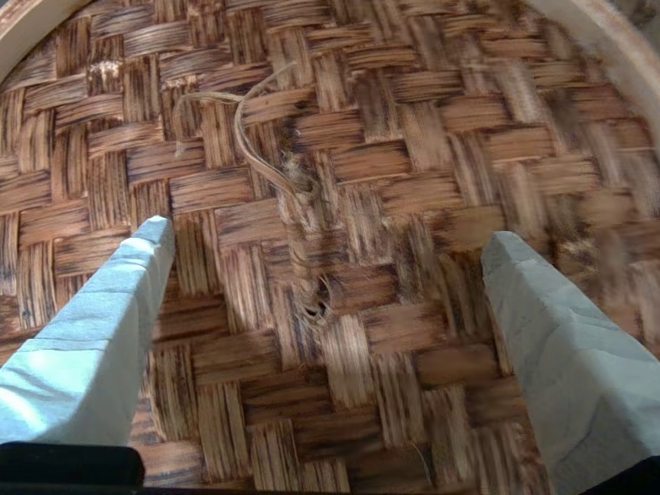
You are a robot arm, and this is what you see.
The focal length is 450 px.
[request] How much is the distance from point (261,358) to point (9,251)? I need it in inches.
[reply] About 3.3 inches, straight-line.
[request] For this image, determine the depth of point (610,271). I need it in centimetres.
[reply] I'd say 13.9 centimetres.
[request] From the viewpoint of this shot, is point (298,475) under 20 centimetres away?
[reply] Yes
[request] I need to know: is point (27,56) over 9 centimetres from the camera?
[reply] Yes
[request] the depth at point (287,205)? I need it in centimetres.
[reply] Estimated at 13.3 centimetres.
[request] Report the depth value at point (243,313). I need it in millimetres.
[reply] It's about 126 millimetres away.
